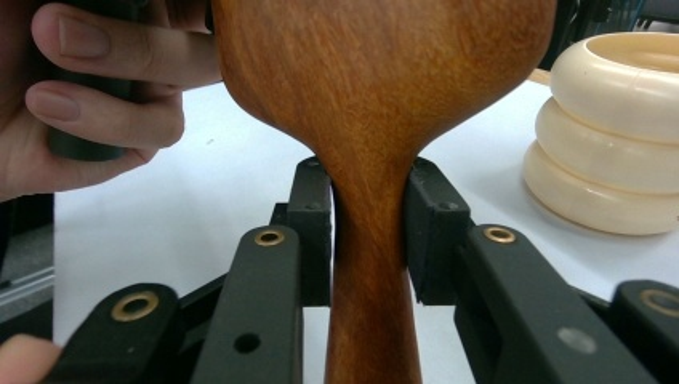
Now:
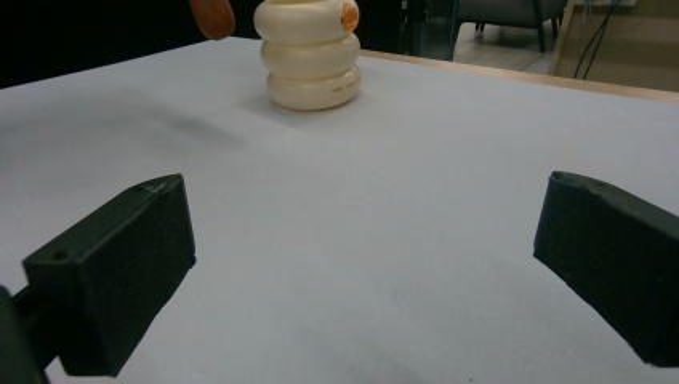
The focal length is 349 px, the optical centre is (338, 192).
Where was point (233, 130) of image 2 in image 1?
hidden
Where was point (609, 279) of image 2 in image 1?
on the gripper
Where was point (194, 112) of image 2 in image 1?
hidden
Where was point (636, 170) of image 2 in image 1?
out of view
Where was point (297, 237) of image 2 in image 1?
out of view
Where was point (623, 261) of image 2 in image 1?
on the gripper
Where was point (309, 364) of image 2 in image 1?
out of view
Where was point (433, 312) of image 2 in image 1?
out of view
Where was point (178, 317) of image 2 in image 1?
out of view
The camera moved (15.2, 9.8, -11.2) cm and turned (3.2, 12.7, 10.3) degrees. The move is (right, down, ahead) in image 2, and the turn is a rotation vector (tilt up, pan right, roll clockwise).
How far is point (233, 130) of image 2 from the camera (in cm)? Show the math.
In image 1: hidden, so can't triangulate
Depth by eye ≈ 33.9 cm
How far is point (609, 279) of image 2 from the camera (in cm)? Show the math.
In image 1: it moves with the camera, so can't triangulate
Depth by eye ≈ 7.4 cm
